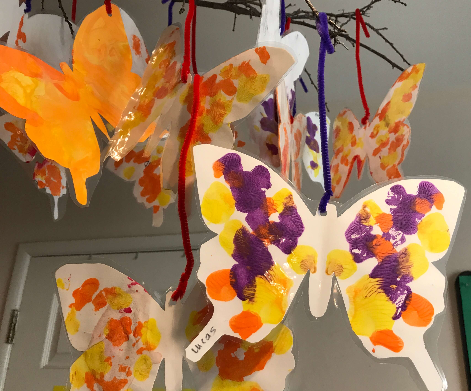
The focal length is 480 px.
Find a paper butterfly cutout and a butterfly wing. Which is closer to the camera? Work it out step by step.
Paper butterfly cutout: pixel (215, 100), depth ≈ 43.0 cm
Butterfly wing: pixel (248, 245), depth ≈ 37.1 cm
Compare the depths: 37.1 < 43.0
Closer: butterfly wing
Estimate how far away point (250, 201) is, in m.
0.377
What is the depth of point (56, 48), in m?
0.493
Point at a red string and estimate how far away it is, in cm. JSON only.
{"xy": [181, 196], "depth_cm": 39.8}
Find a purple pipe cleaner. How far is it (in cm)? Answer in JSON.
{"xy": [322, 114], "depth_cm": 41.3}
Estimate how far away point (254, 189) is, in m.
0.379
